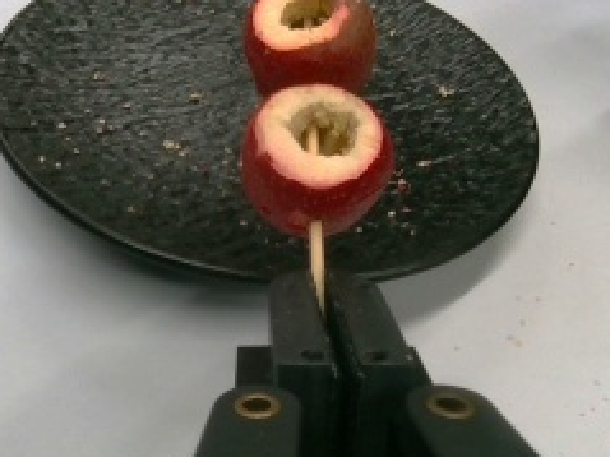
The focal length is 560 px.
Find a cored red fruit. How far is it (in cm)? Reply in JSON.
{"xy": [322, 185], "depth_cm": 9.0}
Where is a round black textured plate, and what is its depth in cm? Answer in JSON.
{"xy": [123, 100], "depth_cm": 21.0}
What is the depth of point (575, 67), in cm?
29.1
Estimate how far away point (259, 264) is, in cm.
15.8
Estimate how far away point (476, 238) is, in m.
0.173
